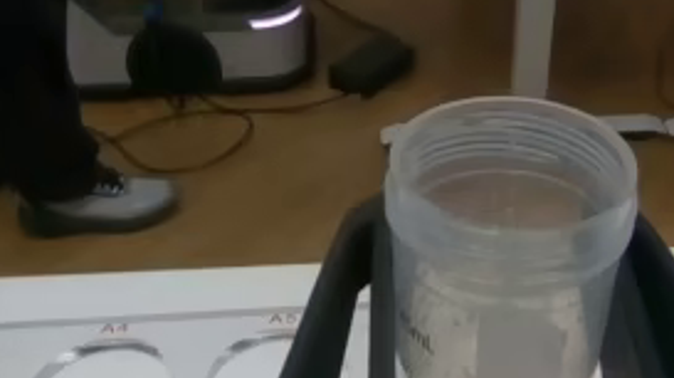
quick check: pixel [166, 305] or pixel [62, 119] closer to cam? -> Pixel [166, 305]
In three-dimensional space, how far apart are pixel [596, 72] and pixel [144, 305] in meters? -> 1.75 m
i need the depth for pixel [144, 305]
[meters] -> 0.28 m
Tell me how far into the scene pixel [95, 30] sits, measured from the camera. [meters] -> 1.80 m
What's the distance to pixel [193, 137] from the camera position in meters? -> 1.73 m
